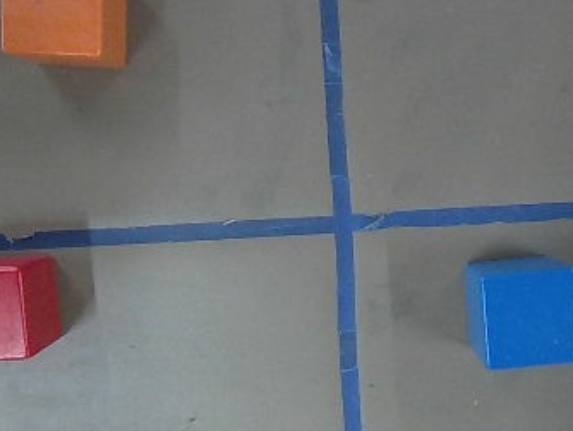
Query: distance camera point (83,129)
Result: 449 millimetres
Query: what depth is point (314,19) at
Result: 437 millimetres
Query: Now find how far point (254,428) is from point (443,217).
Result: 162 millimetres
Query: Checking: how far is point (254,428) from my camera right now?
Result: 455 millimetres
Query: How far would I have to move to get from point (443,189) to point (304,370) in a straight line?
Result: 128 millimetres
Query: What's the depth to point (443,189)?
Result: 439 millimetres
